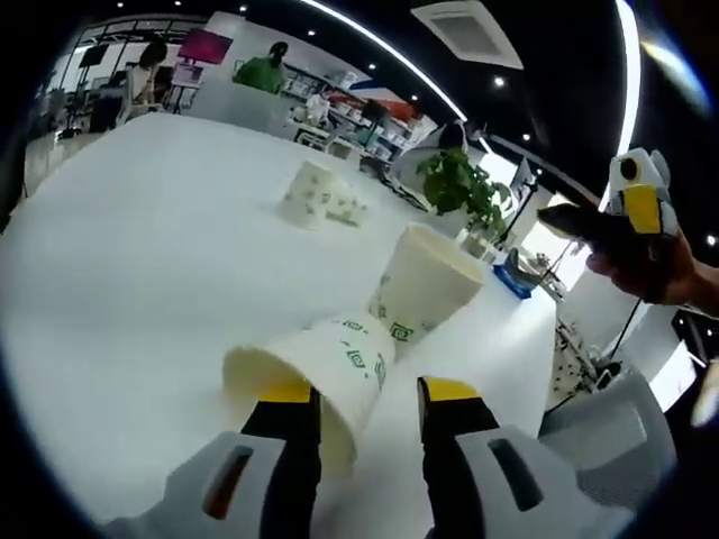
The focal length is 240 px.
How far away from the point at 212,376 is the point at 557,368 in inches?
161.15

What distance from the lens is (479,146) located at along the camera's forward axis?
5.22 metres

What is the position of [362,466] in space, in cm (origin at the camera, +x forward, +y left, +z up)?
(10.6, 0.2, -11.8)

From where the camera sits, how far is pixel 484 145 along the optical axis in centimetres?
501.1

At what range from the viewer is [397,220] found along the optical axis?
23.60 inches

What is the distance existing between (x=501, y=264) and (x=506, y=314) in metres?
0.41

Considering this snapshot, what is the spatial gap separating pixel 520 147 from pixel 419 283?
5.70 m

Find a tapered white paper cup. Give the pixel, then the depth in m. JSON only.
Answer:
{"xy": [308, 372], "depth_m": 0.078}

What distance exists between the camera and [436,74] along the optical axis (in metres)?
3.16

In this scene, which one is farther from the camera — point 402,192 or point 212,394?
point 402,192

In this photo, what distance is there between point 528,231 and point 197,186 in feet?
19.49

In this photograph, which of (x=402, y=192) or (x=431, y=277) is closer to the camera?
(x=431, y=277)

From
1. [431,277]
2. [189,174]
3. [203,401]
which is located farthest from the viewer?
[189,174]

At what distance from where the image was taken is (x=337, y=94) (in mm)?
4366

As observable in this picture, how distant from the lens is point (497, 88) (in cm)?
254.9

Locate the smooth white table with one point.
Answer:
(100,280)

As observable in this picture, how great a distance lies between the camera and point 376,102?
134.32 inches

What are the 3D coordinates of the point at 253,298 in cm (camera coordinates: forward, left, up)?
(17.5, 8.9, -2.3)

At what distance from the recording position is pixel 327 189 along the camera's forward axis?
298 millimetres
